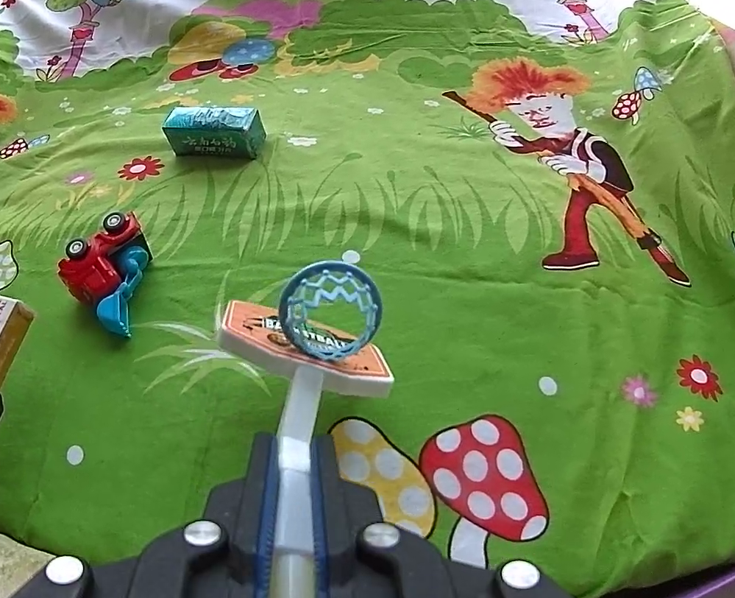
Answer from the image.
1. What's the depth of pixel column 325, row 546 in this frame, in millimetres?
72 millimetres
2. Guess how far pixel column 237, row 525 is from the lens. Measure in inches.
2.9 inches
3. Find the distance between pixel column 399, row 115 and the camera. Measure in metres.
0.353 metres
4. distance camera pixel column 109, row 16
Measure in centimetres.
41.4 centimetres
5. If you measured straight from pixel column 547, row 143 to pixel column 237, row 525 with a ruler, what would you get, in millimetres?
356 millimetres
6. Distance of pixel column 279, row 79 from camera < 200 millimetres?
no
